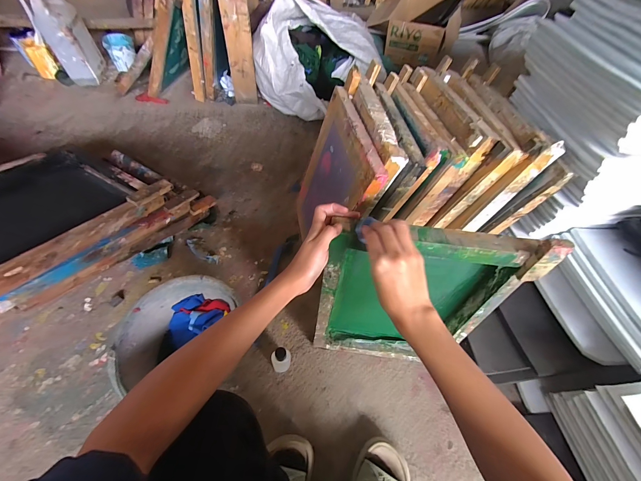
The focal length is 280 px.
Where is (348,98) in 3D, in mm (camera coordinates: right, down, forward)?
(62, -317, 620)

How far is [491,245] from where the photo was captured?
0.380m

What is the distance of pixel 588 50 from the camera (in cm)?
44.7

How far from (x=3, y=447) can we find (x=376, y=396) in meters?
0.754

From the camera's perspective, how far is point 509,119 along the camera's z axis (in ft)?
1.843

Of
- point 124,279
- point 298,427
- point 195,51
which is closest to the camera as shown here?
point 298,427

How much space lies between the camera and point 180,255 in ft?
2.617

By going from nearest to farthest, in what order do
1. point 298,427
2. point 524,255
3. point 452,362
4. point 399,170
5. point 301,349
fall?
point 452,362 → point 524,255 → point 399,170 → point 298,427 → point 301,349

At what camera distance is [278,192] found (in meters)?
0.972

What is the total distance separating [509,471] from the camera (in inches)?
9.84

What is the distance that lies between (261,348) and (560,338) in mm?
678

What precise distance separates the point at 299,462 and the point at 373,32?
5.321 feet

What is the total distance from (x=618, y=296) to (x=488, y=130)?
1.380ft

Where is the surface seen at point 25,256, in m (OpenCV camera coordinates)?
(-0.547, 0.030, 0.514)

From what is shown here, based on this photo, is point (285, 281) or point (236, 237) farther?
point (236, 237)

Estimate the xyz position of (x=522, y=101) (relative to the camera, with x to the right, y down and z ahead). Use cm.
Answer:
(43.5, -30.0, 59.7)

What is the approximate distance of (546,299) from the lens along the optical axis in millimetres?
650

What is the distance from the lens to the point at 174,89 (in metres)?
1.282

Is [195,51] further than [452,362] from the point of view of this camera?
Yes

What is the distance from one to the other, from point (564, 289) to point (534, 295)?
0.057 m

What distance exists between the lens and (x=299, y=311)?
73.8cm

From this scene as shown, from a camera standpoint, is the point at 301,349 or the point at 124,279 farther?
the point at 124,279

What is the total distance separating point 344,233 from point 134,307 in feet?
1.527
